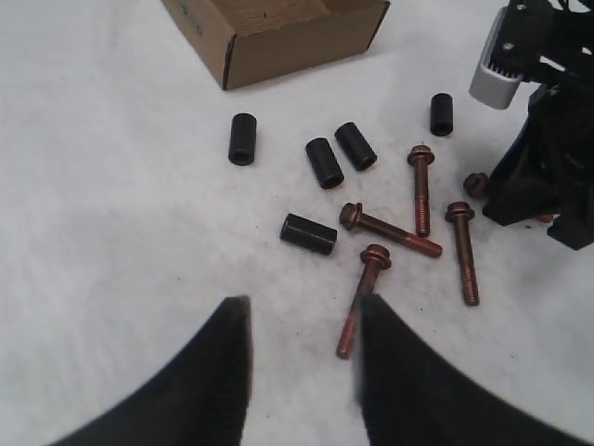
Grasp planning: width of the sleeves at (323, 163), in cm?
About 1.8 cm, judging by the image.
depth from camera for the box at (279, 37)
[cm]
About 33.3 cm.
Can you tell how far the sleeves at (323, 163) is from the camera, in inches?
Close to 12.5 in.
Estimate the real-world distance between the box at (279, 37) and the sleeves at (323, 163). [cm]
Roughly 9.8 cm.
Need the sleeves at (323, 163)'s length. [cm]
Roughly 3.6 cm at its longest.
